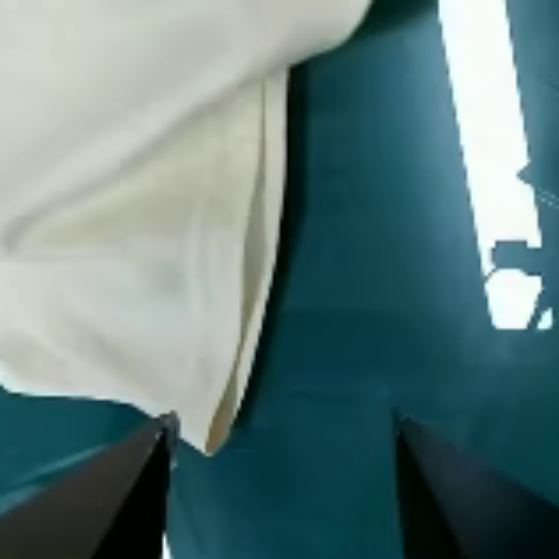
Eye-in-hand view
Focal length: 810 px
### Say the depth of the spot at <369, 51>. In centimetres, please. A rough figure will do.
About 22 centimetres.

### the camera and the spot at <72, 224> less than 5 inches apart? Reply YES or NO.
NO

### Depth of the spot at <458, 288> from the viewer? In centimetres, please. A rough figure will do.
Approximately 23 centimetres.

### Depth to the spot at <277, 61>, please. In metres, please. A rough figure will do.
The depth is 0.23 metres.

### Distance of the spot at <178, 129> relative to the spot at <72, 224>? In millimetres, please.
Estimated: 61 millimetres.

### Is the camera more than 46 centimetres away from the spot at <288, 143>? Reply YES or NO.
NO

